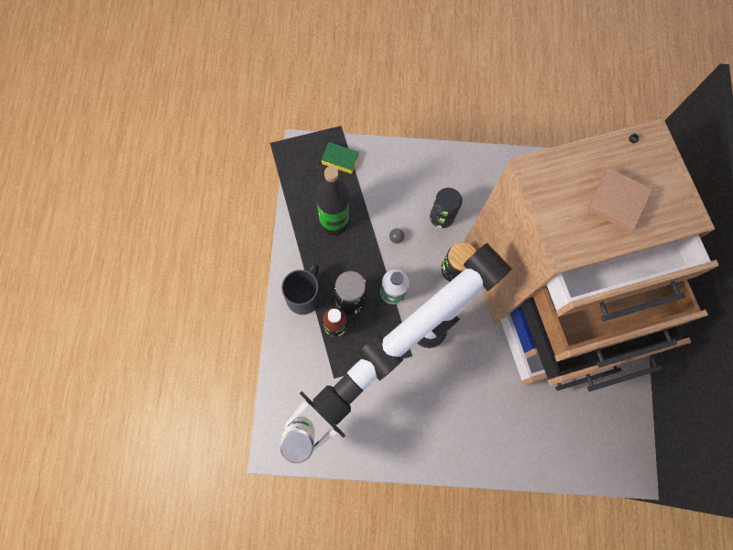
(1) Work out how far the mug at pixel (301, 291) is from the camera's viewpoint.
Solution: 5.1 ft
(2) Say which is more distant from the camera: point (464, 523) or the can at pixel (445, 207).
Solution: point (464, 523)
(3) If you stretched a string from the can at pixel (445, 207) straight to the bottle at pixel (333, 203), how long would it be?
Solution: 0.9 ft
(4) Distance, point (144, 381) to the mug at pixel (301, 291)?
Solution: 3.2 ft
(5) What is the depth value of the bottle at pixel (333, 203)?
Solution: 4.6 ft
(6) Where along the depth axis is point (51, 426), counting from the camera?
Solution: 7.1 ft
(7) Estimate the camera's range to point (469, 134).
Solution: 8.3 ft
